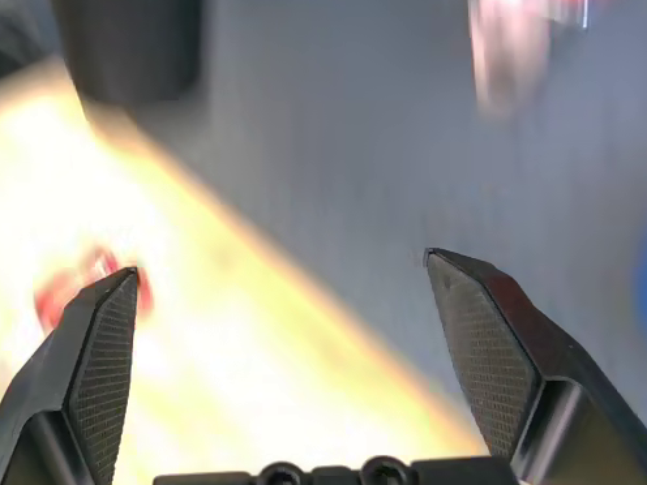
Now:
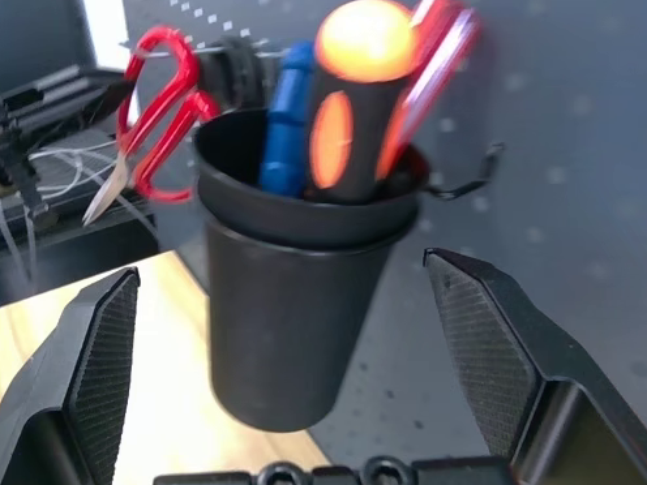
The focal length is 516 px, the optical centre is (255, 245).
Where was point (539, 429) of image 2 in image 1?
on the gripper
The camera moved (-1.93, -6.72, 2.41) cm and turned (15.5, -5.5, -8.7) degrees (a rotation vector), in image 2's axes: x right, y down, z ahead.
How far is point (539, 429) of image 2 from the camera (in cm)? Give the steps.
In image 1: it moves with the camera, so can't triangulate
Depth ≈ 8.4 cm
